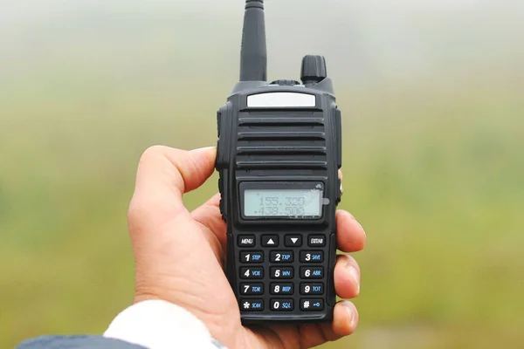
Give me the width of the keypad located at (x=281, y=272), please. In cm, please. 4.1
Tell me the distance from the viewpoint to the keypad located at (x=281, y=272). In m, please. 0.374
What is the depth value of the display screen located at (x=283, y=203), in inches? 14.7
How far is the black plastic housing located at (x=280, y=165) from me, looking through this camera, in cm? 37.4
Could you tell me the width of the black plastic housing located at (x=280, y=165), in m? 0.056
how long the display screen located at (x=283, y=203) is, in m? 0.036
